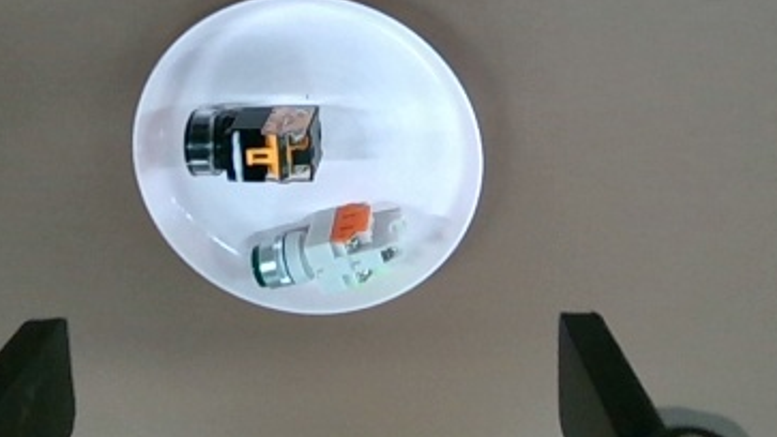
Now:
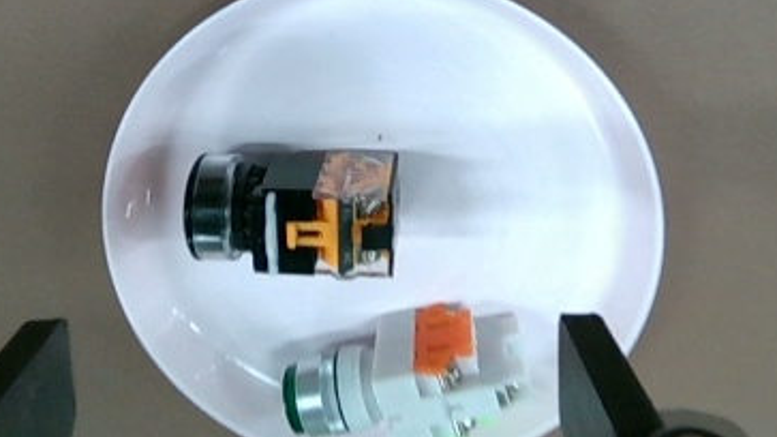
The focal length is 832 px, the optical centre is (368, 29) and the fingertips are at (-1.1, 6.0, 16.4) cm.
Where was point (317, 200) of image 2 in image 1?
[264, 135]
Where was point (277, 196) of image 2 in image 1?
[239, 133]
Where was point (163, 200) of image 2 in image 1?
[171, 139]
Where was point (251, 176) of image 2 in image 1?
[225, 122]
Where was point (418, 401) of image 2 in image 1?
[333, 259]
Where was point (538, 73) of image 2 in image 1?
[407, 58]
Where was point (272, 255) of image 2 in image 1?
[238, 170]
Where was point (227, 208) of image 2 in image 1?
[210, 143]
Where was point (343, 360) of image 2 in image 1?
[289, 240]
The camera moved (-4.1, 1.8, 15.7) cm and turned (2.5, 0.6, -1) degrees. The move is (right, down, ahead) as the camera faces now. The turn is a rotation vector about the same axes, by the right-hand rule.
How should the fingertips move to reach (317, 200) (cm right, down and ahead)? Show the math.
Same point in image 1: (264, 135)
Lens distortion: small
With the camera's turn undone = (264, 135) rotated by (-2.5, -0.6, 1) degrees = (252, 170)
Shift in x = 252 - 317 = -65 px
Pixels from centre = 252 - 368 = -116 px
Depth = (focal length × move right - pixels from centre × move ahead) / shift = (832 × (-4.1) - (-116) × 15.7) / (-65) = (-3411.2 - (-1821.2)) / (-65) = -1590 / (-65) = 24.5 cm
Right of the camera = (x - centre x) × depth / focal length = (317 - 368) × 24.5 / 832 = -1.5 cm
Down from the camera = (y - centre y) × depth / focal length = (200 - 29) × 24.5 / 832 = 5.0 cm
From the fingertips = (right, down, depth) - fingertips = (-1.5, 5.0, 24.5) - (-1.1, 6.0, 16.4) = (-0.4, -1.0, 8.1) cm
Between the fingers? no
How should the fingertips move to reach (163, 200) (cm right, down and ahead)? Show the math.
Same point in image 1: (171, 139)
Lens distortion: small
With the camera's turn undone = (171, 139) rotated by (-2.5, -0.6, 1) degrees = (158, 173)
Shift in y = 173 - 200 = -27 px
Pixels from centre = 173 - 29 = 144 px
Depth = (focal length × move down - pixels from centre × move ahead) / shift = (832 × 1.8 - 144 × 15.7) / (-27) = (1497.6 - 2260.8) / (-27) = -763.2 / (-27) = 28.3 cm
Right of the camera = (x - centre x) × depth / focal length = (163 - 368) × 28.3 / 832 = -7.0 cm
Down from the camera = (y - centre y) × depth / focal length = (200 - 29) × 28.3 / 832 = 5.8 cm
From the fingertips = (right, down, depth) - fingertips = (-7.0, 5.8, 28.3) - (-1.1, 6.0, 16.4) = (-5.9, -0.2, 11.9) cm
Between the fingers? no
